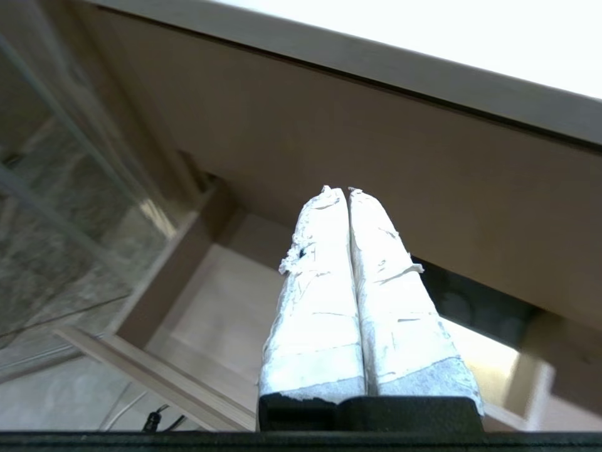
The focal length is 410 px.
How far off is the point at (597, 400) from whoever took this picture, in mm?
about 651 mm
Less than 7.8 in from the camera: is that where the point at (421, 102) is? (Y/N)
N
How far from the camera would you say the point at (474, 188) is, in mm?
about 415 mm
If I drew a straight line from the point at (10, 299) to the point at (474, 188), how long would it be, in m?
about 1.170 m
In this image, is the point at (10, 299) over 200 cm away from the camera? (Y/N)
N
